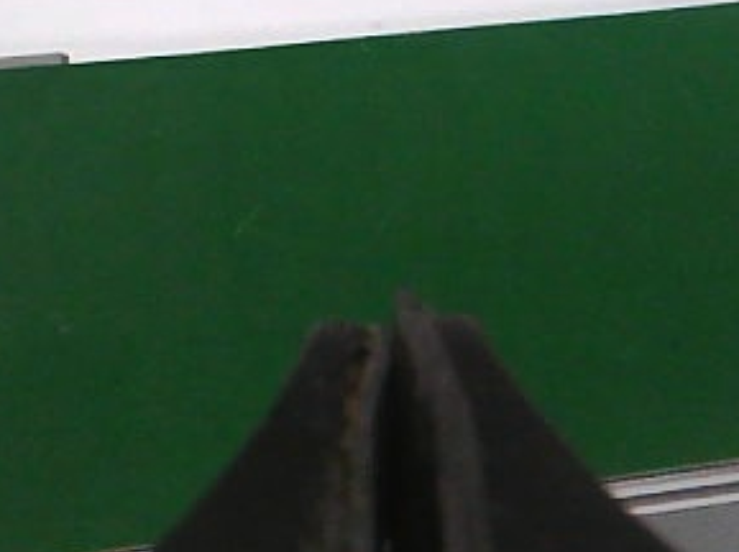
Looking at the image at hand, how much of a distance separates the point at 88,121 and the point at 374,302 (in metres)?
0.101

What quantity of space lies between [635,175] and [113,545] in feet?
0.562

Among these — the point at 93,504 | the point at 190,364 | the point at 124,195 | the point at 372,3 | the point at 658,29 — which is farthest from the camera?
the point at 372,3

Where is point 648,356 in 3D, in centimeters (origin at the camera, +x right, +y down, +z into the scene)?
(7.1, 2.0, 32.4)

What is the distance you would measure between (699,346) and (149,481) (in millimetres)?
141

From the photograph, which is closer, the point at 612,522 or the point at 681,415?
the point at 612,522

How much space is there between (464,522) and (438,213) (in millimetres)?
264

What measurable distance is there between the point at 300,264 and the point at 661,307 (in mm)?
96

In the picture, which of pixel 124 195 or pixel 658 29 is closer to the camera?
pixel 124 195

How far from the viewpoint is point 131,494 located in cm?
30.1

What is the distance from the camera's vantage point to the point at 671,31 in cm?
38.5

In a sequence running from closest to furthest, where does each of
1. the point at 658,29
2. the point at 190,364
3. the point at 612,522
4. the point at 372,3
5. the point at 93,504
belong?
the point at 612,522 < the point at 93,504 < the point at 190,364 < the point at 658,29 < the point at 372,3

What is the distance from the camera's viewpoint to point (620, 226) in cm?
34.6

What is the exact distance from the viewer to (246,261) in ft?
1.103

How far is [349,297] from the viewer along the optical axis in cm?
33.1

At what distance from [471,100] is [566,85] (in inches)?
1.18

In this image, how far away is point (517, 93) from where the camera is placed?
0.370 metres

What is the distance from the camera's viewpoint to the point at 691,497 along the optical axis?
31.5cm

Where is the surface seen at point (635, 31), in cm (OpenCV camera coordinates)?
(8.3, -7.6, 38.5)

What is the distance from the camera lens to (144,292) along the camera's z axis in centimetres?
33.0

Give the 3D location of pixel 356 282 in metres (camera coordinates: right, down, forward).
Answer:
(-0.003, 0.002, 0.334)

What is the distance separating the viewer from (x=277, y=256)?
0.337m

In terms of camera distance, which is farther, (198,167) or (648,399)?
(198,167)
